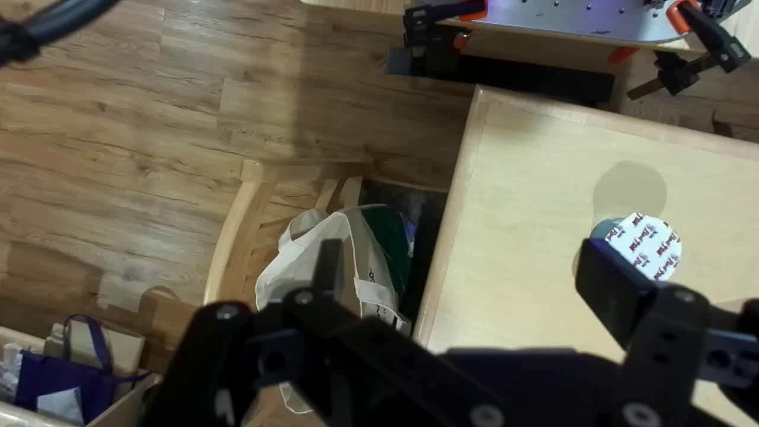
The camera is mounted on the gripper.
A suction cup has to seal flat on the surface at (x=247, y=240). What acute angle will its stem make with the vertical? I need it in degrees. 79
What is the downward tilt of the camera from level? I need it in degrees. 79
